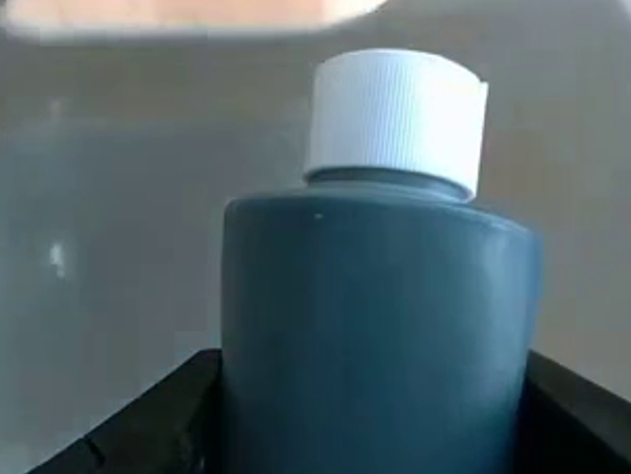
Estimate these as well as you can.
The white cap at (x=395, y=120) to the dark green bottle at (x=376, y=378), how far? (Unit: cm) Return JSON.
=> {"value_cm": 3.3}
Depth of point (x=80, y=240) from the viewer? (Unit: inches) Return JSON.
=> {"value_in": 5.9}
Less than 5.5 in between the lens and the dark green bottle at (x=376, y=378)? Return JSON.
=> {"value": true}
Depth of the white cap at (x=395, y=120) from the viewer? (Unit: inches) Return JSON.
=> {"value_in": 3.5}
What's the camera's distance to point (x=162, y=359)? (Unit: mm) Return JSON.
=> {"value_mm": 156}
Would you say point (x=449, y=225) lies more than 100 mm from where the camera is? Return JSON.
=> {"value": false}
